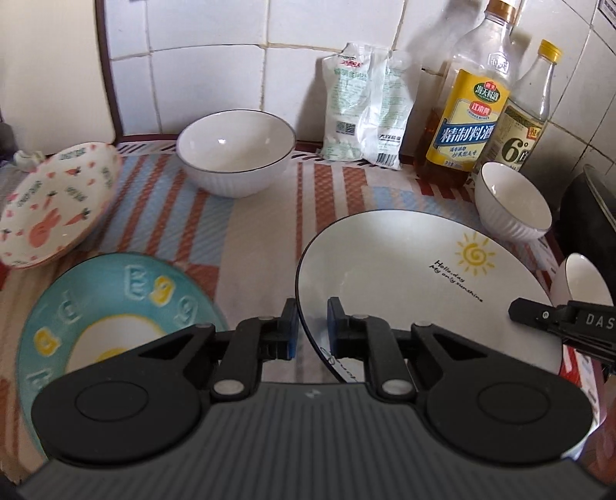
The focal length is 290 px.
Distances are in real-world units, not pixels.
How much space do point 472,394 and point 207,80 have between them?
1.202ft

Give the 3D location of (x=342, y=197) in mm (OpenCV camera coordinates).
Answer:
(31, -43, 295)

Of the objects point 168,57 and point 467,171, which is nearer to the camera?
point 168,57

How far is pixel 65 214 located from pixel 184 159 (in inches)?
6.25

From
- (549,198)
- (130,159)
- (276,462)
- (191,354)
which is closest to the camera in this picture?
(276,462)

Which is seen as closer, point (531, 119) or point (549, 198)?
point (531, 119)

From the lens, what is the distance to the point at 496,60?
0.737 feet

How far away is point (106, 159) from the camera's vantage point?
262 millimetres

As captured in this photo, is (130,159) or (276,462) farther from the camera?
(130,159)

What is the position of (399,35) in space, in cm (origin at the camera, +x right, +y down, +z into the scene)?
(9.8, -23.0, 25.3)

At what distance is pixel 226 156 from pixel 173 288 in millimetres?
153

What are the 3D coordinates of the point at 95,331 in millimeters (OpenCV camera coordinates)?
(-166, 71, 165)

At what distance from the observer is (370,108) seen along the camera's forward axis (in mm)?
294

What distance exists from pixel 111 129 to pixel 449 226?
15.14 inches

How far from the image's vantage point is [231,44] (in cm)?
26.0

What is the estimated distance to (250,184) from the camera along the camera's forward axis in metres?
0.236

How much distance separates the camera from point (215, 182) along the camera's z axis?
0.228 m

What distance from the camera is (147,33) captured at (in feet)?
0.747

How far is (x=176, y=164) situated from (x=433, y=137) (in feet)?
0.985

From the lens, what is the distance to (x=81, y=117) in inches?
9.90

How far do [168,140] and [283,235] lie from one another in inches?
8.46

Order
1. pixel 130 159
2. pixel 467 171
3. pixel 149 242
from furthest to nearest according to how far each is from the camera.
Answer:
pixel 467 171
pixel 130 159
pixel 149 242

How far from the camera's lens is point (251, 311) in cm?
20.3
